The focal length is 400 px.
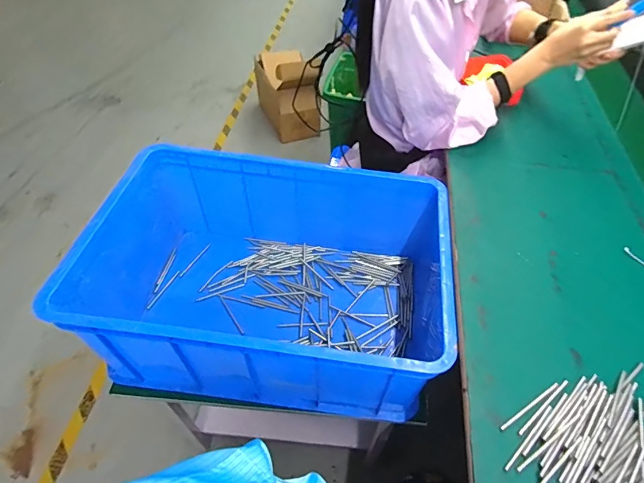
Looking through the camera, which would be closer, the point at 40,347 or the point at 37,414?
the point at 37,414

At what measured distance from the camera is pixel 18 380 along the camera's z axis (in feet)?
4.489

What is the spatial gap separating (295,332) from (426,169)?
0.502 metres

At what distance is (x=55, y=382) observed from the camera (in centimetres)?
131.6

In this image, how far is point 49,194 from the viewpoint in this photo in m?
1.918

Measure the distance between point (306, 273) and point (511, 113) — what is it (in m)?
0.602

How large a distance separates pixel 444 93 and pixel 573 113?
413 mm

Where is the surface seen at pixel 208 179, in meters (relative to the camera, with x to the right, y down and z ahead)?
(-0.239, -0.130, 0.878)

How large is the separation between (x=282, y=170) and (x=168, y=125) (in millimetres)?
1719

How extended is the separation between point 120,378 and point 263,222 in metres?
0.431

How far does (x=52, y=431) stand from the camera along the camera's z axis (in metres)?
1.223

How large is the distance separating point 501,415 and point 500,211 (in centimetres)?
38.1

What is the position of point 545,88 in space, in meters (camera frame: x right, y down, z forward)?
(0.537, -0.365, 0.939)

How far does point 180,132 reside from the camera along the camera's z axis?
2.280 meters

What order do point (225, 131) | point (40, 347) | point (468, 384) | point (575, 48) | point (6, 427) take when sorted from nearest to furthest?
point (468, 384) → point (575, 48) → point (6, 427) → point (40, 347) → point (225, 131)

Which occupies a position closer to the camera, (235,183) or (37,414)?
(235,183)

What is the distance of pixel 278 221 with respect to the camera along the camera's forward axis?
0.952 meters

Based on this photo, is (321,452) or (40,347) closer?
(321,452)

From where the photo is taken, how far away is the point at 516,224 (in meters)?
0.694

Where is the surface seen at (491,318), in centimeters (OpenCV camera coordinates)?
(25.3, 11.5, 57.0)

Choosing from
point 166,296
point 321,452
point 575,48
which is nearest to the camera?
point 575,48

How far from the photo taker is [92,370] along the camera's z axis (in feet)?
4.400

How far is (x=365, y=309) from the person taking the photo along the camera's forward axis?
33.94 inches
